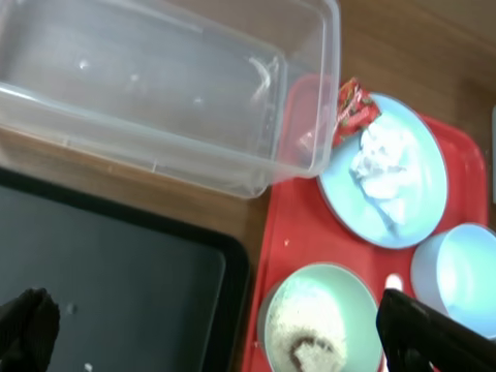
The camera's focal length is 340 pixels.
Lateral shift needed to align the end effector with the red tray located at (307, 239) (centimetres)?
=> Right 9.6 cm
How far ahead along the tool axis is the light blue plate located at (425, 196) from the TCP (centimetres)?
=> 29.2 cm
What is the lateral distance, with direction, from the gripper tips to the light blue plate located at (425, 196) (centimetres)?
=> Right 25.4 cm
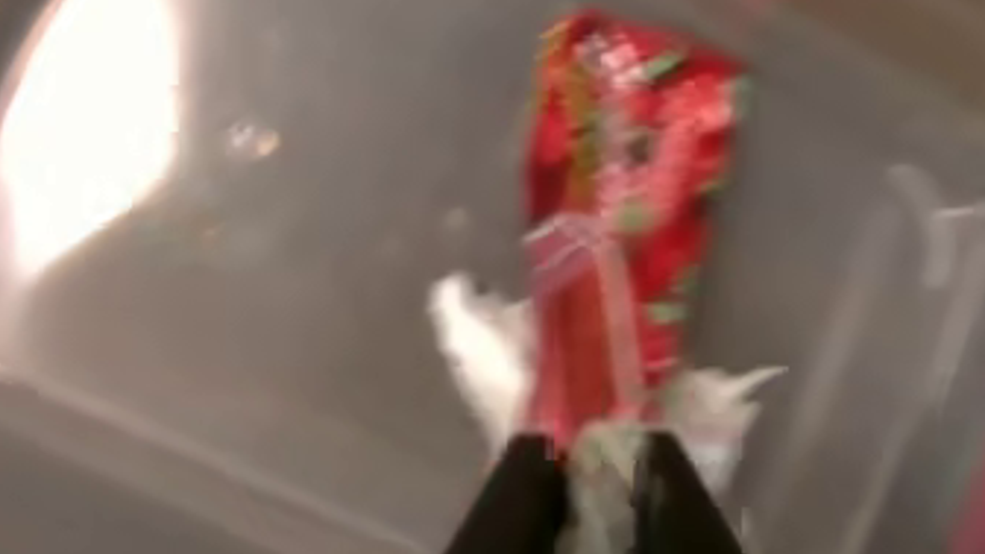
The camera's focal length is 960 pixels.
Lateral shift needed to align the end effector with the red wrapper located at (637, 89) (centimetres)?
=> Right 0.9 cm
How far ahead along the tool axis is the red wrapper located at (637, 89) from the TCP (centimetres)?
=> 16.4 cm
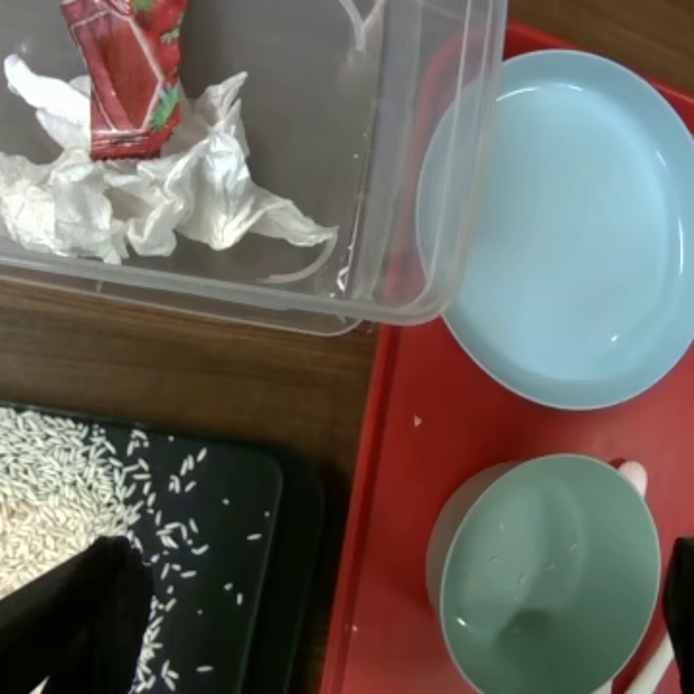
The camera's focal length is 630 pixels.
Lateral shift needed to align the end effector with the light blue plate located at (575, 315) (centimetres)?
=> Right 9.1 cm
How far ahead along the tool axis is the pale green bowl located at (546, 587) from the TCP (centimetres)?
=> 17.4 cm
